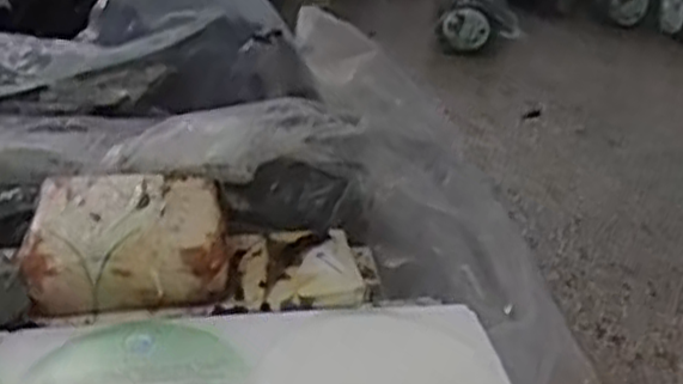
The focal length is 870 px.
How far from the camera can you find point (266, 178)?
0.779 m

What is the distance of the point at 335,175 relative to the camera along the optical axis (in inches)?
30.91

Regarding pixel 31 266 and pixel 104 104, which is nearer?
pixel 31 266

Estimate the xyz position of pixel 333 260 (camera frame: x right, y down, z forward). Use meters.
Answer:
(-0.007, 0.058, 0.738)

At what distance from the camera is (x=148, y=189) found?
71.0cm

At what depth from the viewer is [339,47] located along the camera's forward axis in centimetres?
124.5

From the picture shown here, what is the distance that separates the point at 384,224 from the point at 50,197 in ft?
1.314

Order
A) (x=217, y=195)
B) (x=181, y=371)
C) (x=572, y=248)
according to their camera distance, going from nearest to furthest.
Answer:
(x=181, y=371)
(x=217, y=195)
(x=572, y=248)

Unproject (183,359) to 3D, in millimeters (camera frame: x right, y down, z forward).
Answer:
(-109, 115, 605)

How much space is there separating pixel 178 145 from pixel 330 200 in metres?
0.143

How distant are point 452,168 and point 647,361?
775 mm

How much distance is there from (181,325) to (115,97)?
1.153ft

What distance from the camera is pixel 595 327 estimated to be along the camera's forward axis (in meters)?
1.708

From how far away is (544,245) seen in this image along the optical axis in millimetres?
1914

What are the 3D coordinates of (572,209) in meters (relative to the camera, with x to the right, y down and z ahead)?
(0.585, 0.045, 2.199)

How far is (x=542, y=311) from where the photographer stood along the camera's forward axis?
97.9cm

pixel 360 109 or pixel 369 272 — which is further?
pixel 360 109

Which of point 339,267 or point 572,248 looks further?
point 572,248

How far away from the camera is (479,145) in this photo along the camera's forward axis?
239.8cm

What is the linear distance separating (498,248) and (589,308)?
75.6 centimetres

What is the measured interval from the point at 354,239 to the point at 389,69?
521 mm

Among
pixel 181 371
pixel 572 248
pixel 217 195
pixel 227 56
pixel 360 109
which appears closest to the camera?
pixel 181 371

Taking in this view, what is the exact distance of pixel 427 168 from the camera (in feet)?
3.576
